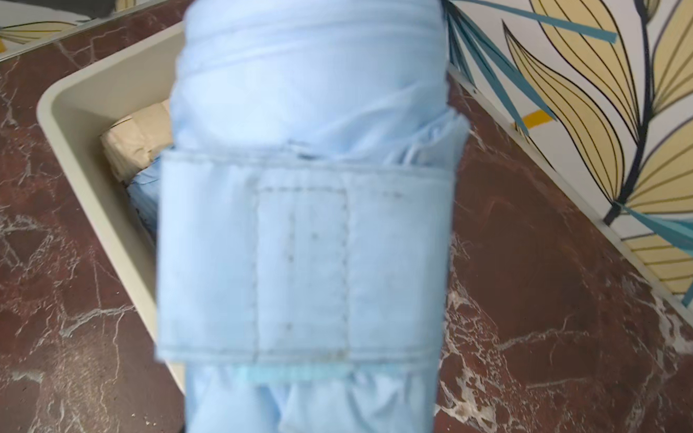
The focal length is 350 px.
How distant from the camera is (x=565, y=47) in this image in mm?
440

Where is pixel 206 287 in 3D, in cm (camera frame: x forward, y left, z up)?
(5.3, 2.2, -1.0)

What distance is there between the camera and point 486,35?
1.671 ft

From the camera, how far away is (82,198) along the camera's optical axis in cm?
23.9

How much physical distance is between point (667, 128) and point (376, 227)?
1.592ft

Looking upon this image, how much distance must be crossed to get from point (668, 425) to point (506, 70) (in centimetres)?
40.9

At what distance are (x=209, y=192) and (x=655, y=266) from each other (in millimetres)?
586

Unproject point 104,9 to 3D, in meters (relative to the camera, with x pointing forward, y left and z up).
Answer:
(0.112, 0.087, 0.069)

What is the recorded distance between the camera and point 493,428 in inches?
14.64

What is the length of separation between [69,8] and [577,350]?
499mm

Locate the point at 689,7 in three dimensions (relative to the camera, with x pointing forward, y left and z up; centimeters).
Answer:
(34.9, -30.5, 17.7)

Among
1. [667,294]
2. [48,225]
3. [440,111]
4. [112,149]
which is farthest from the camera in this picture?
[667,294]

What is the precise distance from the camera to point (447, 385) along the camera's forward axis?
0.38 meters

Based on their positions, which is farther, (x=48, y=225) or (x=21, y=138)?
(x=21, y=138)

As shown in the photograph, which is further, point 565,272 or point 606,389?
point 565,272

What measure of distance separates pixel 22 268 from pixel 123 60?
244 mm

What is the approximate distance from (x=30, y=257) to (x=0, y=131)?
0.18 metres

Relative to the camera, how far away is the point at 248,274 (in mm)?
54

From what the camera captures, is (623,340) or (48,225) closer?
(48,225)

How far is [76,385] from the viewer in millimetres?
319

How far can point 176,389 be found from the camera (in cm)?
33.5

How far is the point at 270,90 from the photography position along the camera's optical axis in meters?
0.05

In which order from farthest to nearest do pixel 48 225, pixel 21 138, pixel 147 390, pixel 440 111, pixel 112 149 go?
pixel 21 138 > pixel 48 225 > pixel 147 390 > pixel 112 149 > pixel 440 111
